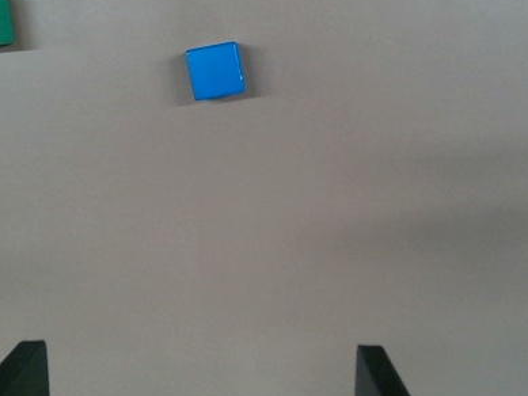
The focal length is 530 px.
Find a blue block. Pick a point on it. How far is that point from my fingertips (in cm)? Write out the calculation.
Where the fingertips would meet: pixel (207, 357), depth ≈ 16.4 cm
Blue block: pixel (216, 63), depth ≈ 50.6 cm
Ahead = object depth - fingertip depth = 50.6 - 16.4 = 34.2 cm
Right of the fingertips ≈ -1.4 cm
Down from the fingertips ≈ -15.9 cm
Distance = sqrt(ahead^2 + right^2 + down^2) = sqrt(34.2^2 + (-1.4)^2 + (-15.9)^2) = 37.7 cm
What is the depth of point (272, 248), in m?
0.60
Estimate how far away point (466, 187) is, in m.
0.58
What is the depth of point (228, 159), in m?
0.57
